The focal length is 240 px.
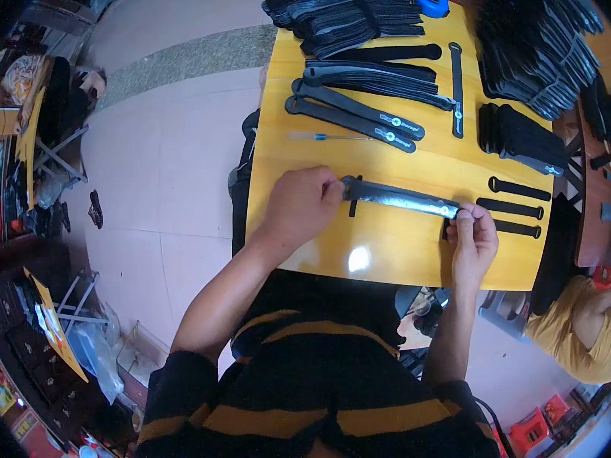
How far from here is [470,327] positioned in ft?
0.918

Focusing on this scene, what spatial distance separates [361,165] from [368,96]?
10.7 cm

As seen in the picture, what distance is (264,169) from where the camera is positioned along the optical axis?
1.106ft

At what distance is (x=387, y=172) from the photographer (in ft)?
1.051

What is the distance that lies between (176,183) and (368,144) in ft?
2.759

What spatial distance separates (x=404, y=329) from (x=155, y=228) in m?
1.084

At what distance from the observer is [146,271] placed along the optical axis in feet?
3.197

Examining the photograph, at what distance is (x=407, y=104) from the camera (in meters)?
0.298

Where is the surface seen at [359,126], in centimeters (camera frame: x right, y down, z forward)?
(7.6, -14.5, 30.7)

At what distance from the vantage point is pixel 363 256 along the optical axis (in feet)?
1.152

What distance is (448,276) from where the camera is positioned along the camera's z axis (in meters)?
0.332

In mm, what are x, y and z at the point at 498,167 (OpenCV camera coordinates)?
(329, -107, 291)

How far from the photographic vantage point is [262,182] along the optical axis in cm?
34.3

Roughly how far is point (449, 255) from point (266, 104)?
1.210 ft

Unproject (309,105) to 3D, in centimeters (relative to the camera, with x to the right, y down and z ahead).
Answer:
(0.4, -17.9, 31.1)

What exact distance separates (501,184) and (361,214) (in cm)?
26.6

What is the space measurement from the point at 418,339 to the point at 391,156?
62.9 centimetres

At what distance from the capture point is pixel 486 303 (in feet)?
2.555
